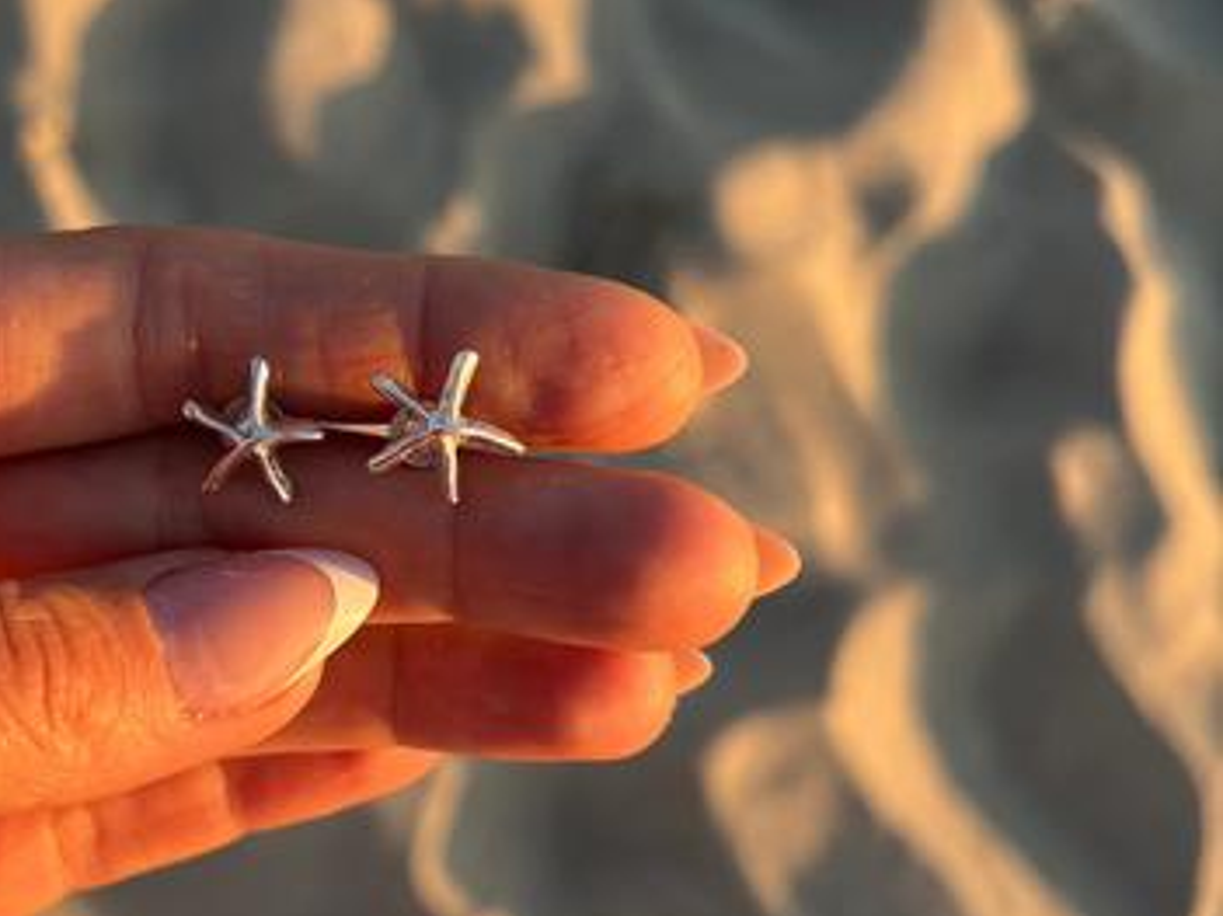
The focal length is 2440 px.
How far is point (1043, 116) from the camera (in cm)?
27.5
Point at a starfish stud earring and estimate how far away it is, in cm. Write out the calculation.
Position in the image: (440, 430)
Edges: (388, 433), (510, 433)
Size in the image = 510 − 388 = 122 px
Physical size ≈ 1.1 cm
Distance from the camera = focal length × physical size ÷ size in the image = 2440 × 1.1 ÷ 122 = 22.0 cm
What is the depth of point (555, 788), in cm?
26.9
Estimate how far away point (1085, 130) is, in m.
0.28
